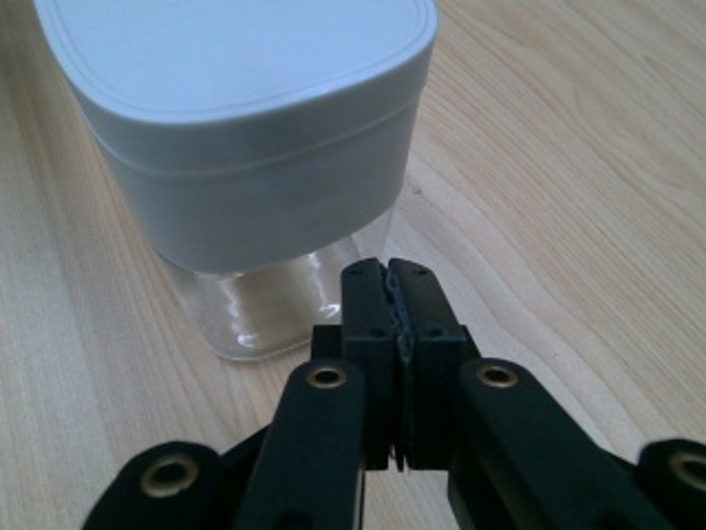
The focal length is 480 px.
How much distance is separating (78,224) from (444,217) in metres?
0.158

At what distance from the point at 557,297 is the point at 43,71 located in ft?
0.900

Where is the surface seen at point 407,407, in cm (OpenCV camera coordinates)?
(0.9, 2.3, 7.9)

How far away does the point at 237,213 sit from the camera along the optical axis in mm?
101

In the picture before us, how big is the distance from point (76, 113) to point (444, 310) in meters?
0.227

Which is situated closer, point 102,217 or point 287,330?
point 287,330

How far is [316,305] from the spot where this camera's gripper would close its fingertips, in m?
0.079

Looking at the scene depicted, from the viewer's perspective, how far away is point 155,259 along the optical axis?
0.636 ft

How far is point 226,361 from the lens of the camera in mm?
175

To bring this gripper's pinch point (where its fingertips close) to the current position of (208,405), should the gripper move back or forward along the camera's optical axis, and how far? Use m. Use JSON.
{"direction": "forward", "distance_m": 0.054}

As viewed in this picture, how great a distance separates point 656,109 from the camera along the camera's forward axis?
26.7cm

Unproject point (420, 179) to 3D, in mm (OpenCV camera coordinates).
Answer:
(32, -40, 228)

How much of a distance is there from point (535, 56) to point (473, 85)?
0.050 m

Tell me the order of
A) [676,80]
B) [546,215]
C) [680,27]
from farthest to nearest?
[680,27]
[676,80]
[546,215]

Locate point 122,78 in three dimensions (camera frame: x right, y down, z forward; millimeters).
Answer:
(-40, -32, 82)

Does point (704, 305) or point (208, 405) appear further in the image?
point (704, 305)

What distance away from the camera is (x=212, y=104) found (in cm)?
8.1

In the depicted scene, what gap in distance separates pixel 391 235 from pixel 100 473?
0.140 meters

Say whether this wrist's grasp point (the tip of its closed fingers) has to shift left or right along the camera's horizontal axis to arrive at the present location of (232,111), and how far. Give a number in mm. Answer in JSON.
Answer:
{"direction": "left", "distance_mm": 27}

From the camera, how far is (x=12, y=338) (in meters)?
0.173

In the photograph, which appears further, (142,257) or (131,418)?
(142,257)

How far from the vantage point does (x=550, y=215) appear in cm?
22.3

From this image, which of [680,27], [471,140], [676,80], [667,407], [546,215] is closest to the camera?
[667,407]

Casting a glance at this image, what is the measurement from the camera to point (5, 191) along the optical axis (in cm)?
20.5

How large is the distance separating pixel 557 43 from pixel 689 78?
78 millimetres

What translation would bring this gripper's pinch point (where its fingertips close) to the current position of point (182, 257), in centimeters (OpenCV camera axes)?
(-4.8, -0.8, 0.3)

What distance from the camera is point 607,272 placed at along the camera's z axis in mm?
209
